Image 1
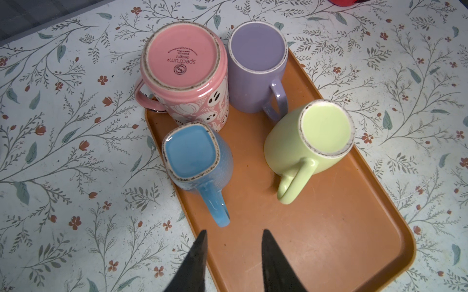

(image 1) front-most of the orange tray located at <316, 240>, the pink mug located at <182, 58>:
pink mug
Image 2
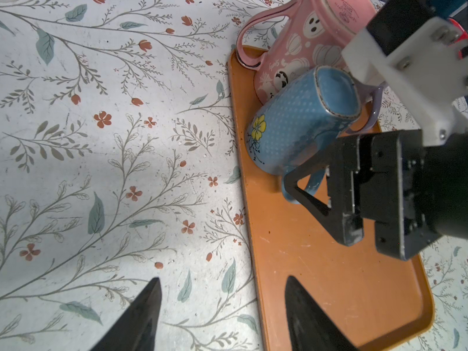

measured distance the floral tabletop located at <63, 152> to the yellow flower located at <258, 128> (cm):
19.3
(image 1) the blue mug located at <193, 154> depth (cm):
15.2
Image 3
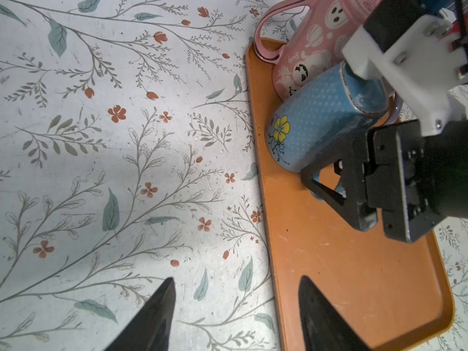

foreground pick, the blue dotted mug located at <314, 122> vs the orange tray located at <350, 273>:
blue dotted mug
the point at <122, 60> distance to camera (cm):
21.4
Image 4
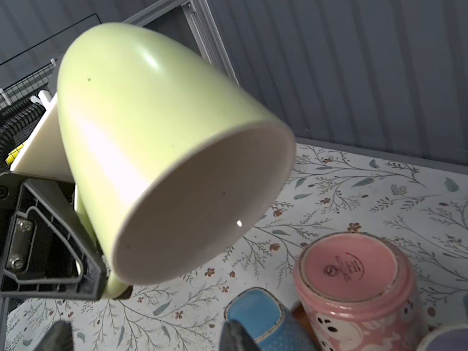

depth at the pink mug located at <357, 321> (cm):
26.8
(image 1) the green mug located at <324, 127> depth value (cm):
16.4
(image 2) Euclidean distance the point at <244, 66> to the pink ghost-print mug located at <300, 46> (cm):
9.6
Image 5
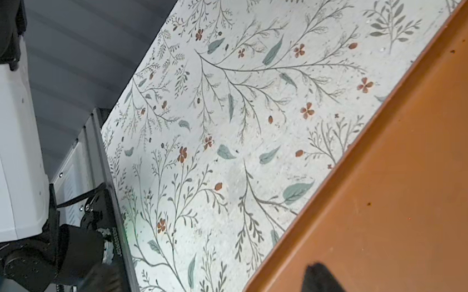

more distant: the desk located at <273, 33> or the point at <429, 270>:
desk located at <273, 33>
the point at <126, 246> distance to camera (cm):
49.0
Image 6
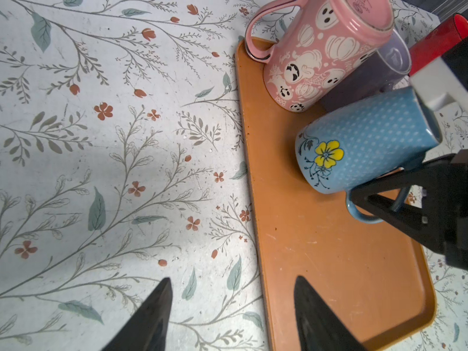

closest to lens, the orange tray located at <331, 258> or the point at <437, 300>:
orange tray located at <331, 258>
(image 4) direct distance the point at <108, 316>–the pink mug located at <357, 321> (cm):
40.0
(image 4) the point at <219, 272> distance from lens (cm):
51.1
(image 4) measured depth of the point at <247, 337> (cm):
8.8
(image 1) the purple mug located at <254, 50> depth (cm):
20.0
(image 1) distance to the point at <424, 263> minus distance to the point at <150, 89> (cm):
7.9
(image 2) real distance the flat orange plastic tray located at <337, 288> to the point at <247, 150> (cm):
19.3
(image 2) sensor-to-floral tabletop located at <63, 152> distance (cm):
17.5
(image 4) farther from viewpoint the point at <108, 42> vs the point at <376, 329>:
point at <376, 329>
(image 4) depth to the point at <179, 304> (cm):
48.4
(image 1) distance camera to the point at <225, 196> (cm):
24.3
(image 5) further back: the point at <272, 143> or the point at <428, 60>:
point at <272, 143>
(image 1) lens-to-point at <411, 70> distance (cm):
30.6
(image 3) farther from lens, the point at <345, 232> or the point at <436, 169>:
point at <345, 232>
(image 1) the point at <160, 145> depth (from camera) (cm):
25.3
